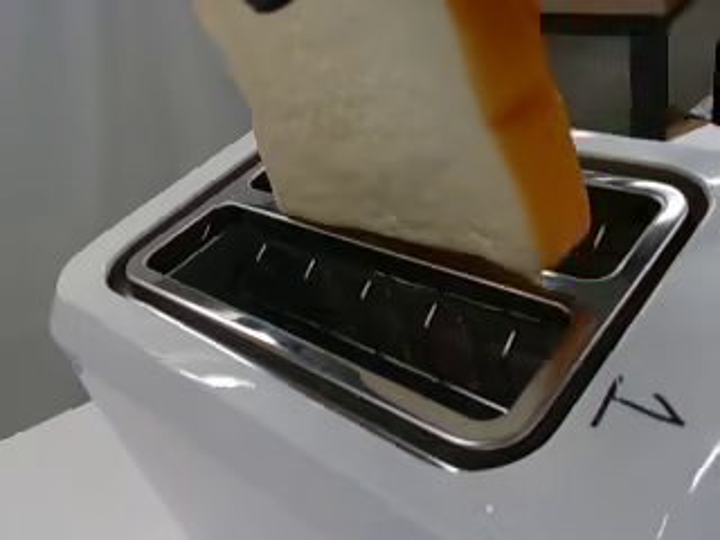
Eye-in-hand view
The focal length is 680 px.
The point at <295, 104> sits 0.188 metres from the camera.
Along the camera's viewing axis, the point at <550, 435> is 0.131 metres out.
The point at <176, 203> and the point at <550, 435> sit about 0.165 metres from each other.
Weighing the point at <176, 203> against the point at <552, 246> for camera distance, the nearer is the point at <552, 246>.
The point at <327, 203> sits 0.207 metres from the camera.
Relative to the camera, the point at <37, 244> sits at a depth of 0.959 metres.
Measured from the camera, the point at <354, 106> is 0.173 metres away.
